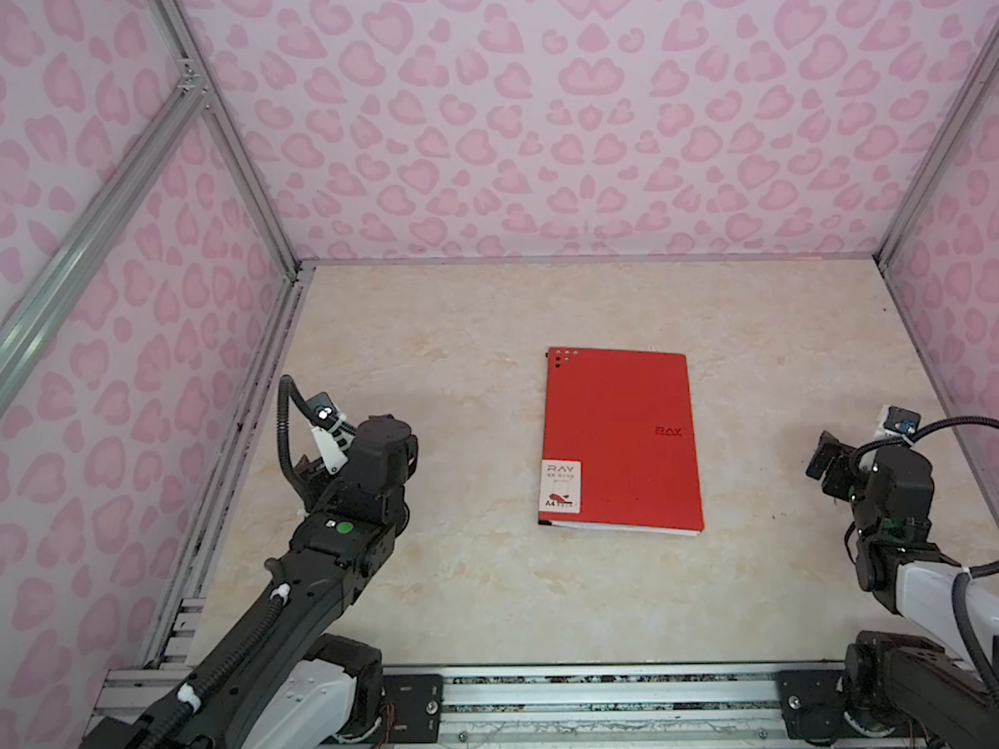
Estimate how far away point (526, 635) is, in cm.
80.7
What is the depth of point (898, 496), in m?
0.667
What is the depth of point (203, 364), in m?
0.998
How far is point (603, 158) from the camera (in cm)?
109.5
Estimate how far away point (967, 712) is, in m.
0.515
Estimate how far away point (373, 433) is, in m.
0.654
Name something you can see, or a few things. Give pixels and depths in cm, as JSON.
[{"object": "red folder black inside", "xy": [619, 449], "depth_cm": 96.3}]
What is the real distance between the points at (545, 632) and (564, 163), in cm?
73.8
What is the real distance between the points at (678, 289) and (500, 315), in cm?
34.3
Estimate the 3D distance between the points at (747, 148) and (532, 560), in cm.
75.6
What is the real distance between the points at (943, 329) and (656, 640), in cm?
74.8
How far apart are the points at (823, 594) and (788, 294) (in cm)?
55.0
